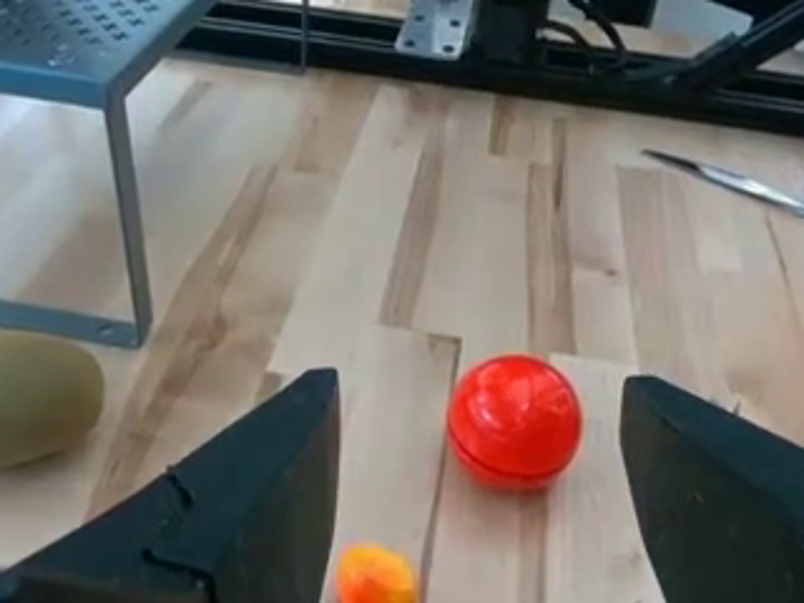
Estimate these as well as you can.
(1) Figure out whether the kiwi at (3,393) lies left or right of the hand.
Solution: Left
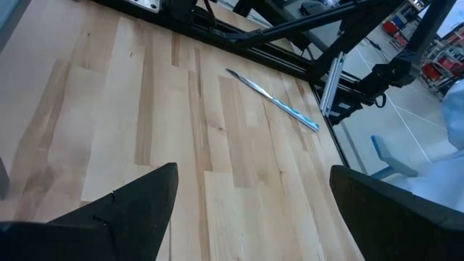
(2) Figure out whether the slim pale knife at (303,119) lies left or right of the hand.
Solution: Right
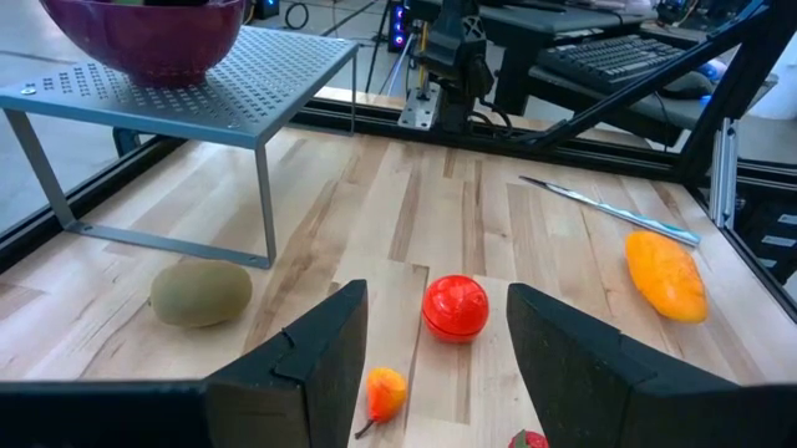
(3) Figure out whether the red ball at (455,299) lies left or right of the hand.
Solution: Right
